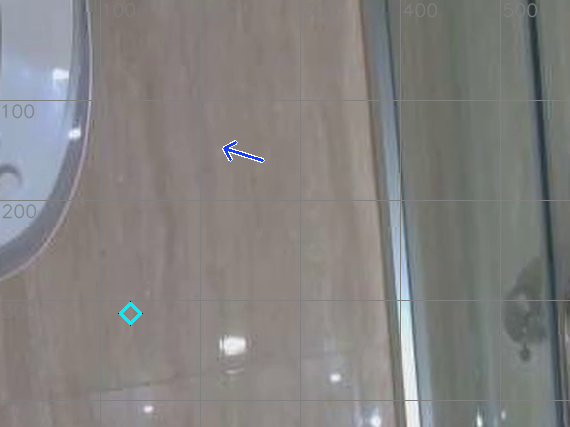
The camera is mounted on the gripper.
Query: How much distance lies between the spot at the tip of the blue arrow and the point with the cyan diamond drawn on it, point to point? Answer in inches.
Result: 10.3
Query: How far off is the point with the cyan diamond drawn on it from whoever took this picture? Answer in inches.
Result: 35.2
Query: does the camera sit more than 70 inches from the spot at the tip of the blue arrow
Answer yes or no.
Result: No.
